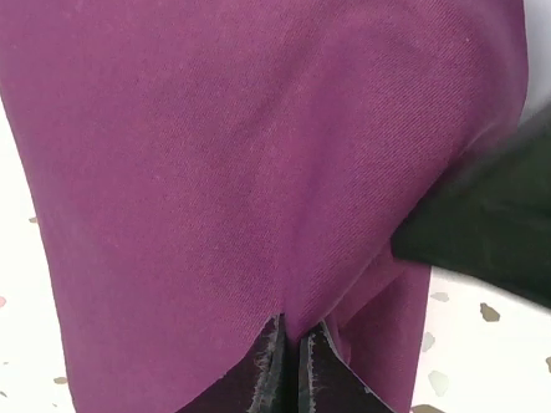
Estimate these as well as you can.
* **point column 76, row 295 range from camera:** 22.6 centimeters
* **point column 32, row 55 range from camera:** 20.6 centimeters
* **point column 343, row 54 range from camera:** 14.4 centimeters
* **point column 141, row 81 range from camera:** 18.7 centimeters
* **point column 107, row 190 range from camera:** 20.1 centimeters
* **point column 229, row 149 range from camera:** 17.7 centimeters
